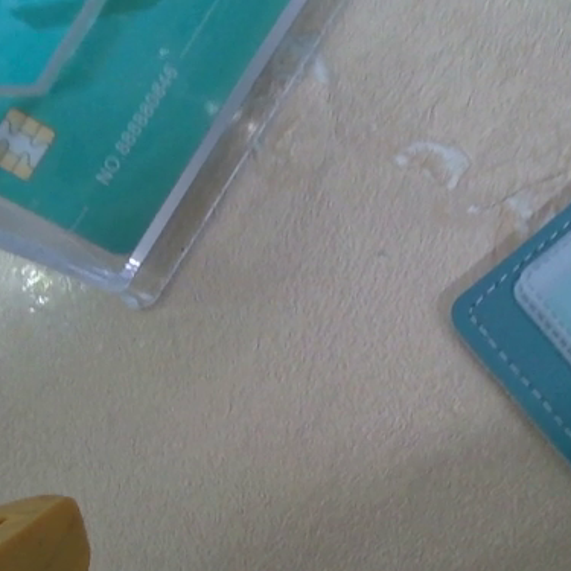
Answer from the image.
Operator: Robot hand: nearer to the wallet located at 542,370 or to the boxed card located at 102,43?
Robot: the wallet
